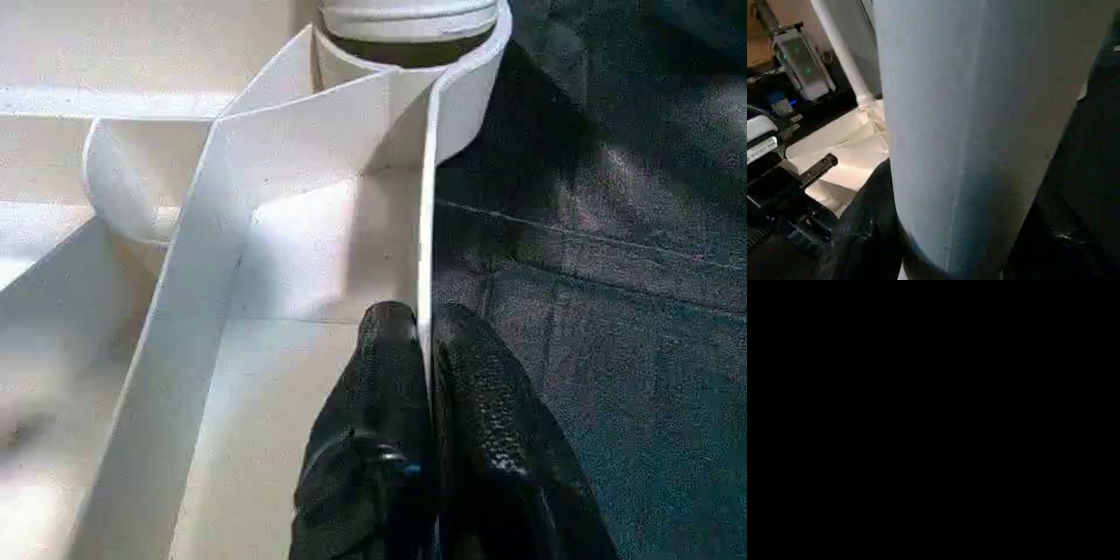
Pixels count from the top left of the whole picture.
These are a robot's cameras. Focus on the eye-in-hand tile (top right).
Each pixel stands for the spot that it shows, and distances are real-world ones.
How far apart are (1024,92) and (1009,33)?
0.035 feet

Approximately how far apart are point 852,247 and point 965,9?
0.202 ft

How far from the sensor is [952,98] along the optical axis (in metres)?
0.043

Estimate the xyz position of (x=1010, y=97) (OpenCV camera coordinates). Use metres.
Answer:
(0.014, -0.008, 0.042)

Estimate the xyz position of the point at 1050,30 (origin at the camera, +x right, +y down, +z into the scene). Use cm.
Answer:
(1.8, -1.8, 3.6)

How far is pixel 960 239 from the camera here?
64mm

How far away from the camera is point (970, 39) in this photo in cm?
3.7

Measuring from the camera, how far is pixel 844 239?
6.3 cm

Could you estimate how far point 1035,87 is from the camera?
0.136 ft

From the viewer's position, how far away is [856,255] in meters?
0.061

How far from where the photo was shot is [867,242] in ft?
0.208

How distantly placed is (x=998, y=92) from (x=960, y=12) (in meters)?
0.015

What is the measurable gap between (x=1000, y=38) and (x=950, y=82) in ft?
0.036

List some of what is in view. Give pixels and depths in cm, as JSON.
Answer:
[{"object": "leg", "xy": [981, 117], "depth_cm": 4.4}]

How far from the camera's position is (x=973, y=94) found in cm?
4.2
